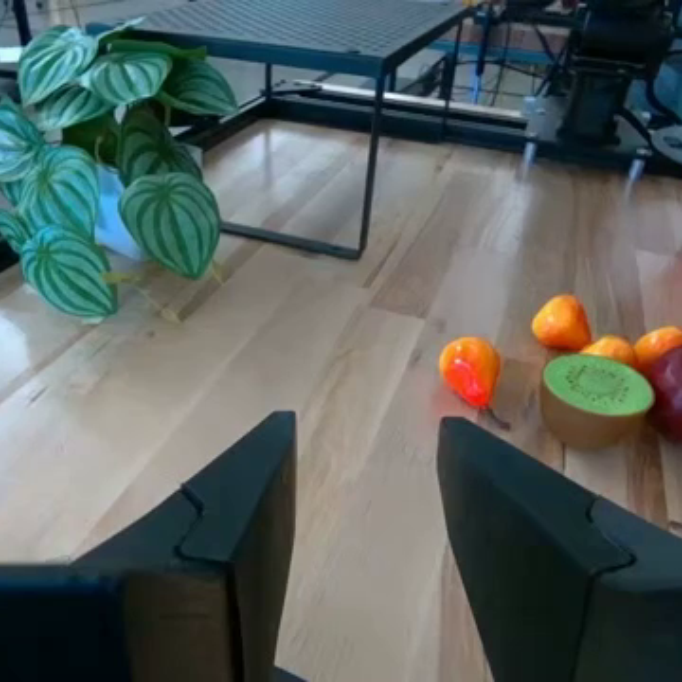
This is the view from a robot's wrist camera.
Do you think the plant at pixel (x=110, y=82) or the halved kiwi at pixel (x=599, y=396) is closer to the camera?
halved kiwi
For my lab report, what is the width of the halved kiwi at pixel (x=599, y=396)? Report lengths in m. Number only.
0.050
